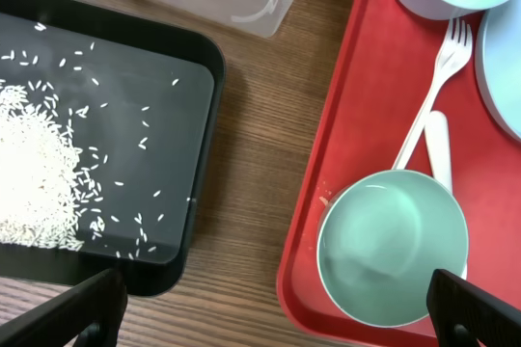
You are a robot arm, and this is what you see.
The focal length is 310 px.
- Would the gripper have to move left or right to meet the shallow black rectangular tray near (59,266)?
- The answer is left.
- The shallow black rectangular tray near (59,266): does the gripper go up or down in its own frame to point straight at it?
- Move down.
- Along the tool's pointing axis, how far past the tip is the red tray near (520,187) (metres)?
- 0.193 m forward.
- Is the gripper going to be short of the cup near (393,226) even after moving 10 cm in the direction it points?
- yes
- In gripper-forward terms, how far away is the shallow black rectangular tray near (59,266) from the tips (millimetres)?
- Estimated 102 mm.
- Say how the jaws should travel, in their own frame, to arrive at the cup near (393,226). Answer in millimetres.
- Measured from the fingertips in the end effector's frame, the cup near (393,226) lies 100 mm right, 90 mm down and 156 mm forward.
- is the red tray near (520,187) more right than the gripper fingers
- yes
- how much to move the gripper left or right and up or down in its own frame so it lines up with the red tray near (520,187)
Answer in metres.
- It's 0.233 m right and 0.071 m down in the gripper's frame.
